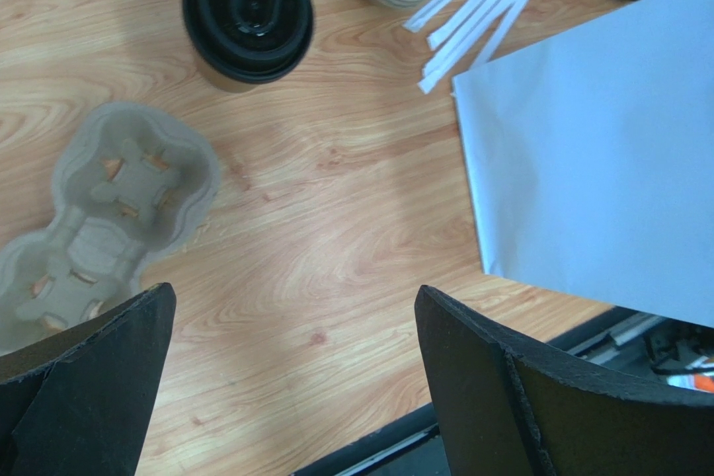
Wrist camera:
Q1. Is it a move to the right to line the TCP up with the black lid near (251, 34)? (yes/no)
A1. No.

